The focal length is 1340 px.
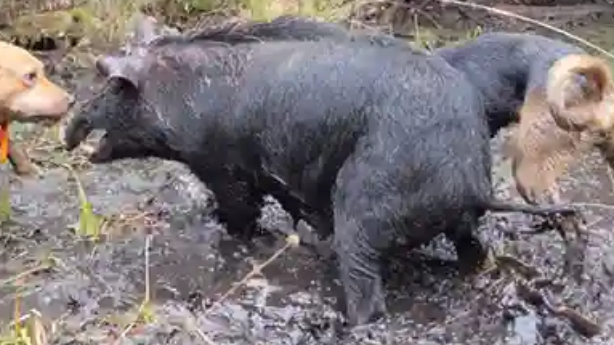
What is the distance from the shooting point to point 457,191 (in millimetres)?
4709

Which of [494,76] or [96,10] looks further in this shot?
[96,10]

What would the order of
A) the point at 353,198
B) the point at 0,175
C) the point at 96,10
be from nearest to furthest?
1. the point at 353,198
2. the point at 0,175
3. the point at 96,10

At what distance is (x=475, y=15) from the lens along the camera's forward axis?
9.07 meters

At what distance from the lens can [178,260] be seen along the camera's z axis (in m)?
5.54

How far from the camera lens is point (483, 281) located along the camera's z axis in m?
5.11

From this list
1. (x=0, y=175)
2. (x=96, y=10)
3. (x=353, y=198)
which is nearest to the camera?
(x=353, y=198)

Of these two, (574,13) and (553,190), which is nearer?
(553,190)

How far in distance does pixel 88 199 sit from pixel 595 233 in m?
2.28

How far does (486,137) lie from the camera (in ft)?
15.9

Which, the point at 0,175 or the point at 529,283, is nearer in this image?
the point at 529,283

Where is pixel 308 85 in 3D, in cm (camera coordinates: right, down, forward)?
(1, -32, 496)

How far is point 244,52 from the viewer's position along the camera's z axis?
17.4 feet

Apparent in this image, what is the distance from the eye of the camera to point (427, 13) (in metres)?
9.05

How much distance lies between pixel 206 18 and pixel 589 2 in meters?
2.86

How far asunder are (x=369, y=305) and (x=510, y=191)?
146cm

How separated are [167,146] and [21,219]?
96 cm

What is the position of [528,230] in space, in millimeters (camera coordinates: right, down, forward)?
(921, 240, 5609)

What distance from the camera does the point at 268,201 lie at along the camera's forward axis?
6.09 m

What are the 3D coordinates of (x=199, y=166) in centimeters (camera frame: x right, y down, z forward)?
(-43, -3, 536)

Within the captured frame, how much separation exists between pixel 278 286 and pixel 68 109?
1.08 meters

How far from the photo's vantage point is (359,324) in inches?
191

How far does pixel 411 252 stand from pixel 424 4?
4.09 m
